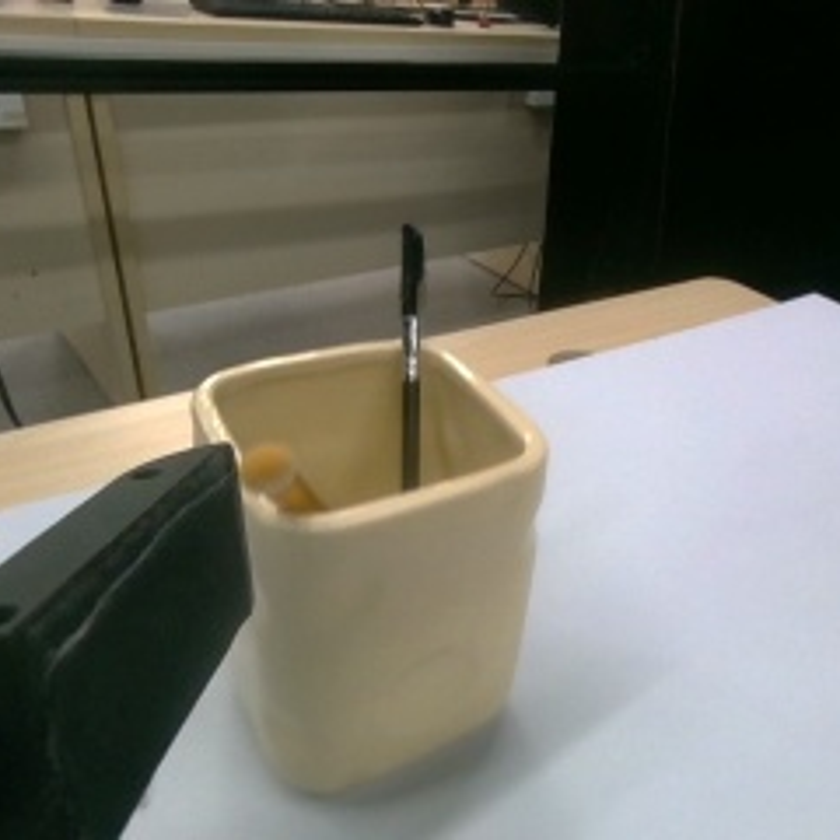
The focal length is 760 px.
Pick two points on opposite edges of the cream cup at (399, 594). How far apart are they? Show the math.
Real size ≈ 13.3 cm
Endpoints: (355, 343), (428, 756)
Size in pixels = √((428 − 355)² + (756 − 343)²) = 419 px
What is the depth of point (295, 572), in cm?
17.4
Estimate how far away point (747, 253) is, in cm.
135.4
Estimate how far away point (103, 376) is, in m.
1.440
